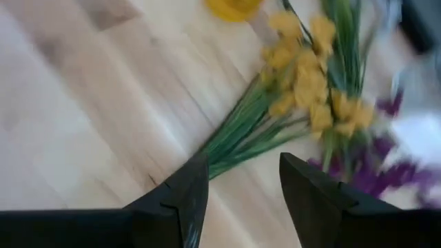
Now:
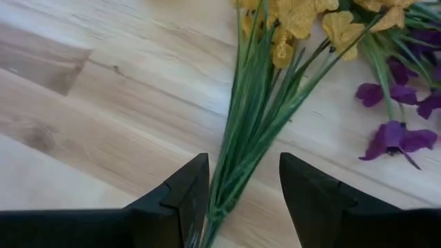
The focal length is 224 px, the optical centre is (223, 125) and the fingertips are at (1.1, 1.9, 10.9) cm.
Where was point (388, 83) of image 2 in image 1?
[327, 166]
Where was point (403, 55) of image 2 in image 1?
[341, 155]
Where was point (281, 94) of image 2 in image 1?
[265, 133]
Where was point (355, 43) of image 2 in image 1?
[322, 130]
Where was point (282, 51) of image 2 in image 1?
[284, 106]
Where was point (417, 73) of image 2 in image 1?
[345, 170]
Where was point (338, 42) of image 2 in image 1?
[314, 122]
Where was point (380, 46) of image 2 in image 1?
[333, 142]
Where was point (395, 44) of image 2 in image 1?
[342, 145]
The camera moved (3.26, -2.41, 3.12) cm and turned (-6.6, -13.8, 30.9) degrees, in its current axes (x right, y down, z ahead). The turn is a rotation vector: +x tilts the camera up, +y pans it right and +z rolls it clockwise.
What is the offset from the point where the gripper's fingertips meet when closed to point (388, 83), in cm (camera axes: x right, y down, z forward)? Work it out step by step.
Match in image 1: (327, 166)
Lens distortion: small
With the camera's turn undone = (327, 166) rotated by (6.6, 13.8, -30.9) degrees = (401, 61)
Shift in y = 61 − 83 = -22 px
Pixels from centre = 61 − 125 = -64 px
Depth = (focal length × move down − pixels from centre × move ahead) ÷ shift = (224 × (-2.41) − (-64) × 3.12) ÷ (-22) = (-539.84 − (-199.68)) ÷ (-22) = -340.16 ÷ (-22) = 15.5 cm
Right of the camera ≈ 11.6 cm
Down from the camera ≈ -3.0 cm
Offset = (right, down, depth) − fingertips = (11.6, -3.0, 15.5) − (1.1, 1.9, 10.9) = (10.5, -4.9, 4.6) cm
If I closed now, would that point be between the fingertips? no
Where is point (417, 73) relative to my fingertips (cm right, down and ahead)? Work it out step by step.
Match in image 1: (345, 170)
Lens distortion: small
With the camera's turn undone = (345, 170) rotated by (6.6, 13.8, -30.9) degrees = (425, 53)
Shift in y = 53 − 73 = -20 px
Pixels from centre = 53 − 125 = -72 px
Depth = (focal length × move down − pixels from centre × move ahead) ÷ shift = (224 × (-2.41) − (-72) × 3.12) ÷ (-20) = (-539.84 − (-224.64)) ÷ (-20) = -315.2 ÷ (-20) = 15.8 cm
Right of the camera ≈ 13.9 cm
Down from the camera ≈ -3.7 cm
Offset = (right, down, depth) − fingertips = (13.9, -3.7, 15.8) − (1.1, 1.9, 10.9) = (12.8, -5.6, 4.9) cm
If I closed now, would that point be between the fingertips? no
